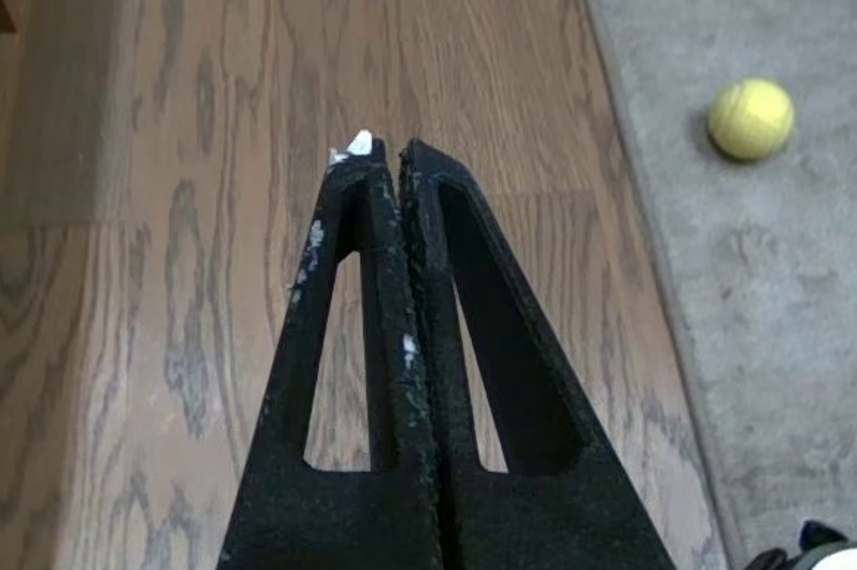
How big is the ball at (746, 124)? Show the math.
Physical size: about 6.6 cm
Edges: (721, 150), (781, 90)
Size in pixels = sqrt((781 - 721)^2 + (150 - 90)^2) = 85 px
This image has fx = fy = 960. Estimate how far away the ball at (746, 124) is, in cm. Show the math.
Depth = focal length * physical size / size in pixels = 960 * 6.6 / 85 = 74.5 cm
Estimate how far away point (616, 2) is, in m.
0.886
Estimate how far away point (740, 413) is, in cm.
70.6
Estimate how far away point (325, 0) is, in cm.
89.5
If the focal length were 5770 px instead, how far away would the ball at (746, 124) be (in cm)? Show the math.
Depth = focal length * physical size / size in pixels = 5770 * 6.6 / 85 = 448.0 cm
